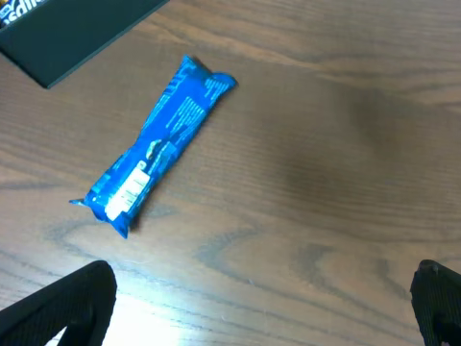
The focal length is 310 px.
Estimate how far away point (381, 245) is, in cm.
31.3
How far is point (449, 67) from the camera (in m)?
0.368
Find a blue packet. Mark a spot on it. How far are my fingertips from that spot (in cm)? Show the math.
Where the fingertips would meet: pixel (258, 286), depth ~ 9.5 cm
Blue packet: pixel (197, 86), depth ~ 28.6 cm
Forward = object depth - fingertip depth = 28.6 - 9.5 = 19.1 cm
Right of the fingertips ~ -5.7 cm
Down from the fingertips ~ -11.2 cm
Distance = sqrt(forward**2 + right**2 + down**2) = sqrt(19.1**2 + (-5.7)**2 + (-11.2)**2) = 22.9 cm
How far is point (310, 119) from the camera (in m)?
0.337
